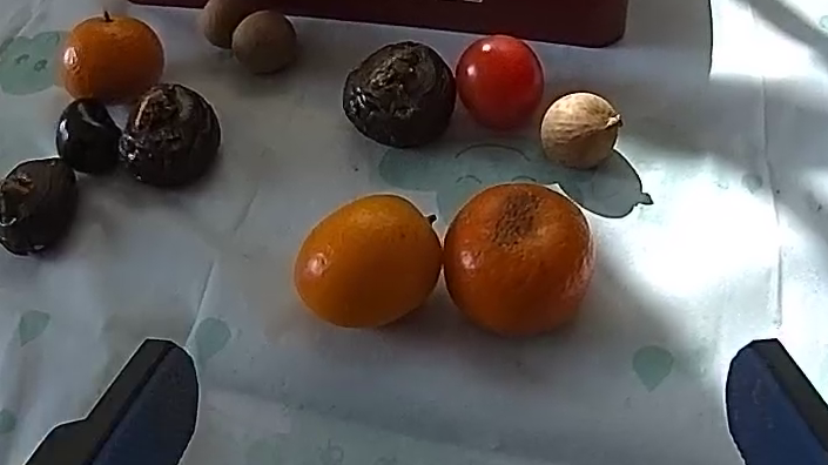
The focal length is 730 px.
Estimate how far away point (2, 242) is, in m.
0.21
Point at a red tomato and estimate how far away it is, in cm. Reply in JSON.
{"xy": [497, 74], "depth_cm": 23.7}
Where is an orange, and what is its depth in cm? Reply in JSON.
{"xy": [516, 254], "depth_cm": 18.2}
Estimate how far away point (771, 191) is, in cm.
22.8
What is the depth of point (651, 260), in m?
0.21
